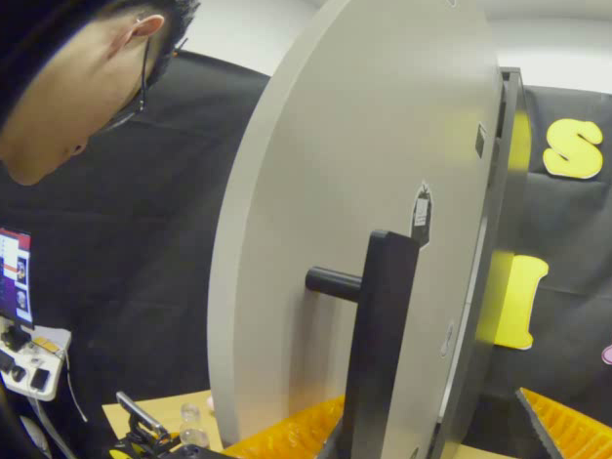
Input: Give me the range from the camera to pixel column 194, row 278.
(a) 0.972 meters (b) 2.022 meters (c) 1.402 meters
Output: (a) 0.972 meters
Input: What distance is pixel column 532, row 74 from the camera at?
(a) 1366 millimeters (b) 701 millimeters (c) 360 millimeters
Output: (b) 701 millimeters
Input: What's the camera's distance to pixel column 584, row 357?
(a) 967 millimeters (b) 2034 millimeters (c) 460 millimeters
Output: (c) 460 millimeters
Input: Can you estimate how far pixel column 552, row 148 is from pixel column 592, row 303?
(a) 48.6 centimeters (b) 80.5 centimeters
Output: (a) 48.6 centimeters
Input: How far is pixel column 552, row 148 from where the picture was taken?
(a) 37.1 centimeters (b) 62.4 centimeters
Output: (b) 62.4 centimeters
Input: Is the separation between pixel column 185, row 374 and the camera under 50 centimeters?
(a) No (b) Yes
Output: (a) No
